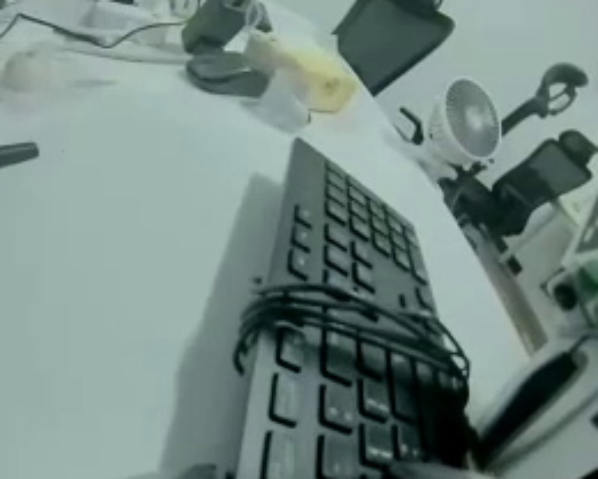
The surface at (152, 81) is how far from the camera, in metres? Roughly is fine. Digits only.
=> 0.31
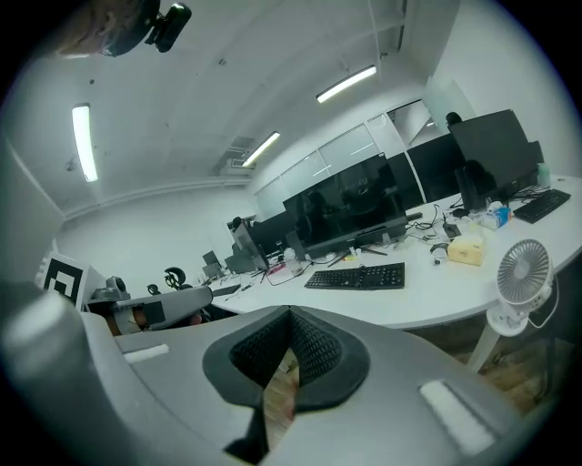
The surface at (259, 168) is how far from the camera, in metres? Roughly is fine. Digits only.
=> 3.82
